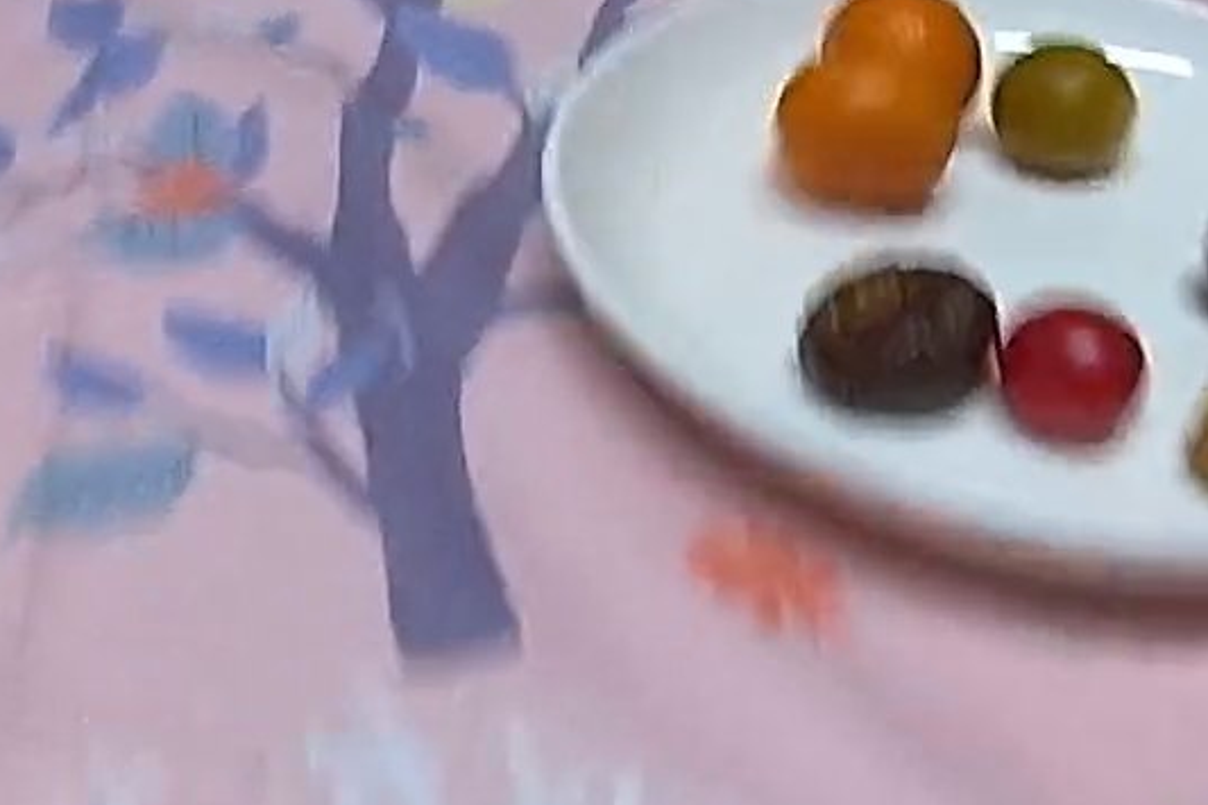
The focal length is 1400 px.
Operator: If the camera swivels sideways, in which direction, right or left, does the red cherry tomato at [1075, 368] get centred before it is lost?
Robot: right
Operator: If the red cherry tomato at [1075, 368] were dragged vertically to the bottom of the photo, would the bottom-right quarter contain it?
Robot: yes
